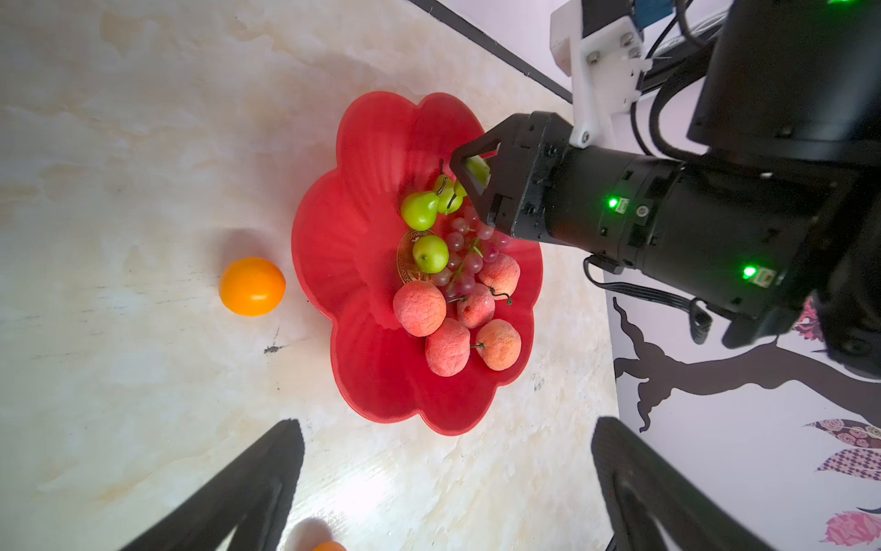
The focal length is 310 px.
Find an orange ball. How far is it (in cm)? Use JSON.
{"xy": [252, 280], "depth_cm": 17.1}
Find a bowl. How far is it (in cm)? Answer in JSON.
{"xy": [396, 138], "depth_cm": 24.1}
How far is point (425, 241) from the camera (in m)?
0.262
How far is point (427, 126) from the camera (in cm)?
25.8
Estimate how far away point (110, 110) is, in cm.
15.8
